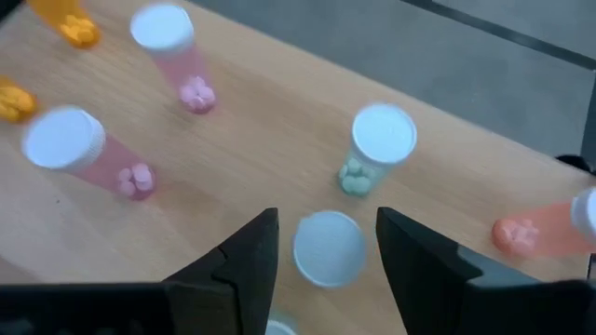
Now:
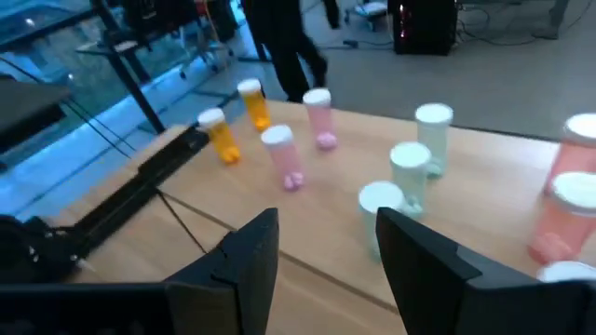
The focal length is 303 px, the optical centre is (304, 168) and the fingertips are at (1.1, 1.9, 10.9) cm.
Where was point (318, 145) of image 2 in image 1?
[184, 107]
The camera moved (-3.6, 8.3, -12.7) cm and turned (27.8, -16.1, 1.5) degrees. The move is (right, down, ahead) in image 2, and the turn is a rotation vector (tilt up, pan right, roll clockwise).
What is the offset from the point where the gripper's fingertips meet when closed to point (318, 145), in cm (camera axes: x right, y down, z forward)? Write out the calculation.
Same point in image 1: (184, 107)
Lens distortion: small
With the camera's turn undone = (184, 107) rotated by (-27.8, 16.1, -1.5) degrees = (275, 259)
Parallax in y = 259 − 145 = 114 px
Pixels from centre = 259 − 168 = 91 px
Depth = (focal length × move down − pixels from centre × move ahead) / parallax = (303 × 8.3 − 91 × (-12.7)) / 114 = (2514.9 − (-1155.7)) / 114 = 3670.6 / 114 = 32.2 cm
Right of the camera = (x − centre x) × depth / focal length = (318 − 304) × 32.2 / 303 = 1.5 cm
Down from the camera = (y − centre y) × depth / focal length = (145 − 168) × 32.2 / 303 = -2.4 cm
From the fingertips = (right, down, depth) − fingertips = (1.5, -2.4, 32.2) − (1.1, 1.9, 10.9) = (0.4, -4.3, 21.3) cm
Would closing now pinch that exact spot? no
